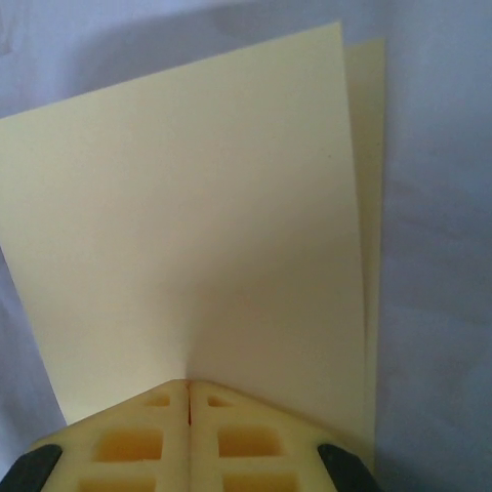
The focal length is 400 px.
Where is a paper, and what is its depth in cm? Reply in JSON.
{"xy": [173, 207], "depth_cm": 8.0}
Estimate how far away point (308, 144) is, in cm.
6.0
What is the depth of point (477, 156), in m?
0.051
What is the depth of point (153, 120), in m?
0.078
